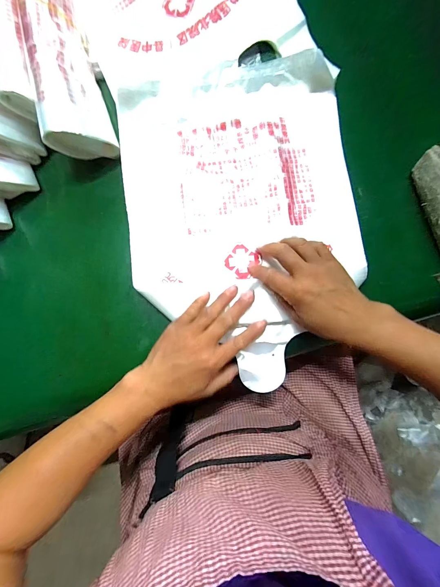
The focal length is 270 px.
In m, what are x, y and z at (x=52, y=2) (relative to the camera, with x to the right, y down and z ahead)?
(-0.209, -0.365, 0.336)

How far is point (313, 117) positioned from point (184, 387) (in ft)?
1.276

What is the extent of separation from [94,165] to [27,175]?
8.8 centimetres

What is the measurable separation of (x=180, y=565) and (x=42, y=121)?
454mm

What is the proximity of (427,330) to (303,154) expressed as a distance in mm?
260

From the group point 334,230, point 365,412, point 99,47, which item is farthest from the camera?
point 365,412

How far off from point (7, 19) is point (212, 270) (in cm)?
40.2

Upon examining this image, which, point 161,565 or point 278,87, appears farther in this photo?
point 278,87

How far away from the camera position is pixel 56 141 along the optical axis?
1.089 ft

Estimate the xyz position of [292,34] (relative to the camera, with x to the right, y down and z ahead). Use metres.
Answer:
(0.102, -0.367, 0.380)

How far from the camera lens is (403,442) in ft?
3.000

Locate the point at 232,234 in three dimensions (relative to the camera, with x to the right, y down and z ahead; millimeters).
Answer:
(16, -78, 353)

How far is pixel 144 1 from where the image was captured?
0.388 metres

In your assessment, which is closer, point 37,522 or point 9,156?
point 37,522

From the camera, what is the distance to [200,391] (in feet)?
1.015

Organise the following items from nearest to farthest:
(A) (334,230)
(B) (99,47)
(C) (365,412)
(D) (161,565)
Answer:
(D) (161,565), (A) (334,230), (B) (99,47), (C) (365,412)

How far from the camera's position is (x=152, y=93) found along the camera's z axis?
36.4cm

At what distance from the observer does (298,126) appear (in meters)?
0.366

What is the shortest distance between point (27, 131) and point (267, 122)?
0.324m

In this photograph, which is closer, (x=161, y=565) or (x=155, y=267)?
(x=161, y=565)

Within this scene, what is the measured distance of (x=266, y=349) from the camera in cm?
32.8

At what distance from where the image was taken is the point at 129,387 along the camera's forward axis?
0.942 feet

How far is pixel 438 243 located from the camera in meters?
0.333
